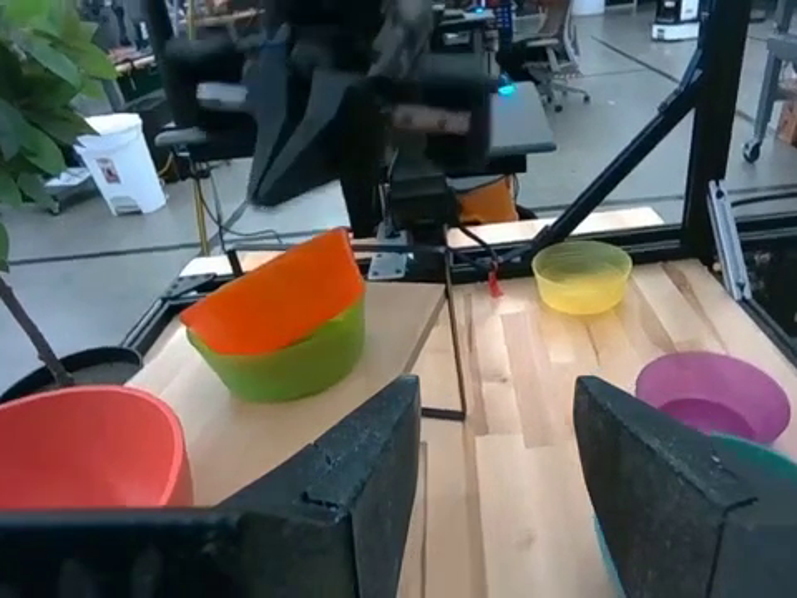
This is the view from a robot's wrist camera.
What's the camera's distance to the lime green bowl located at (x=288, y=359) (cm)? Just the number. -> 32.7
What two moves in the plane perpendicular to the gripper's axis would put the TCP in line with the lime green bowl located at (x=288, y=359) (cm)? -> left 10.9; down 8.8
